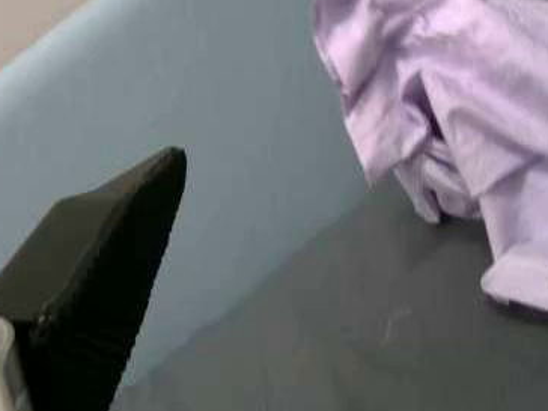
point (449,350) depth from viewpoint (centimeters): 39.0
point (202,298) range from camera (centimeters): 75.8
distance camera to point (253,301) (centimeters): 67.2
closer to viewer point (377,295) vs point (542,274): point (542,274)
